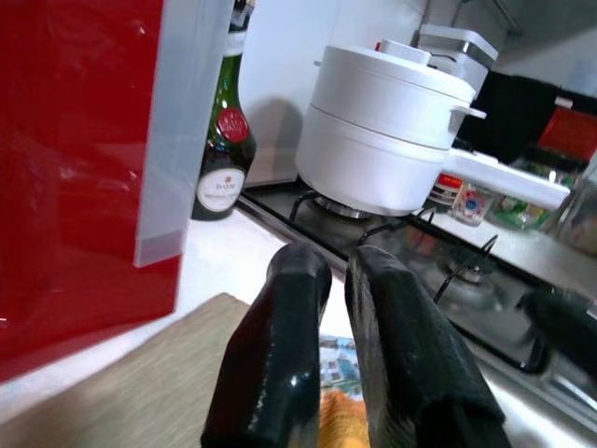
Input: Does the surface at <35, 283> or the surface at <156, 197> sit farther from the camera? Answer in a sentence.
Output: Between the surface at <35, 283> and the surface at <156, 197>, the more distant from the lens is the surface at <156, 197>.
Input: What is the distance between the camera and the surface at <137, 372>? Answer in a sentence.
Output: From where the picture was taken, the surface at <137, 372> is about 230 millimetres away.
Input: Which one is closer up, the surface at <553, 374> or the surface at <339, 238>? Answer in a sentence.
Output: The nearer to the camera, of the surface at <553, 374> and the surface at <339, 238>, is the surface at <553, 374>.
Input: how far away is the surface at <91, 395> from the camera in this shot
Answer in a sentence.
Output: In camera coordinates, the surface at <91, 395> has a depth of 209 millimetres.
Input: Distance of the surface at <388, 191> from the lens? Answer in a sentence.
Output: The distance from the camera to the surface at <388, 191> is 452 millimetres.
